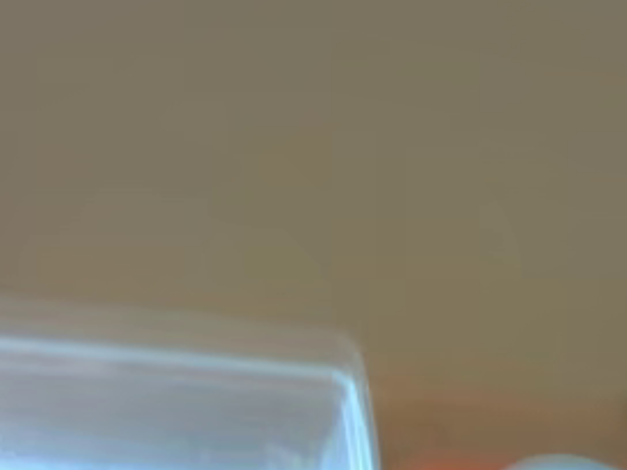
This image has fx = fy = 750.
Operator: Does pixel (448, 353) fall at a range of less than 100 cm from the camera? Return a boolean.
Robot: True
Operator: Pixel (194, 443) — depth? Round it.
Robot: 53 cm.
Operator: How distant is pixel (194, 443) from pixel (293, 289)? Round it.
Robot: 15 cm.
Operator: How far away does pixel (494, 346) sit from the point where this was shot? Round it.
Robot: 65 cm.
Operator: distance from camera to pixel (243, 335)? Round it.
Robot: 64 cm.
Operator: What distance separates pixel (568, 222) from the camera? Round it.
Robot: 58 cm.
